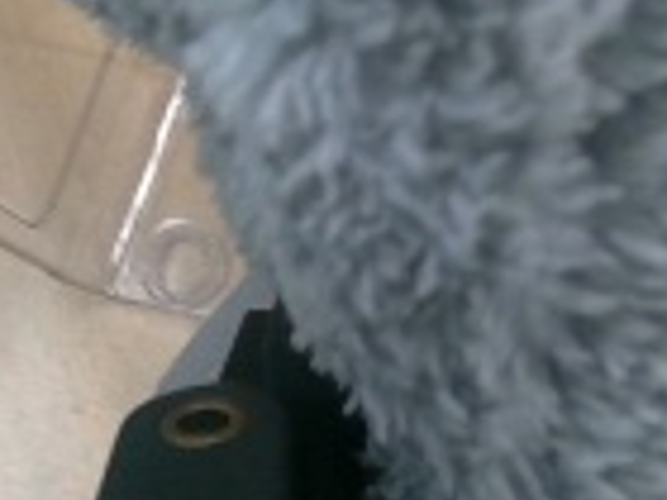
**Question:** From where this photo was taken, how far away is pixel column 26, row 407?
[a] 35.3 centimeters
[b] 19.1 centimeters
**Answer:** b

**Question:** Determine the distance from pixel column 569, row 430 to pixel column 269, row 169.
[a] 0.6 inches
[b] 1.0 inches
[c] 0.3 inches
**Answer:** b

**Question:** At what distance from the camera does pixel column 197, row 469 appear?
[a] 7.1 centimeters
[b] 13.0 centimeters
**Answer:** a

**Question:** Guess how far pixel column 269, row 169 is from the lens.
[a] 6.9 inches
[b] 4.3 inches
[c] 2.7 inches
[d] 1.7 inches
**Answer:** c

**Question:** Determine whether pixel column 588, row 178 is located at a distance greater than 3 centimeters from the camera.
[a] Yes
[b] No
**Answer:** a

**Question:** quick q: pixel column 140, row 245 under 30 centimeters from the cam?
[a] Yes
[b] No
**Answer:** a

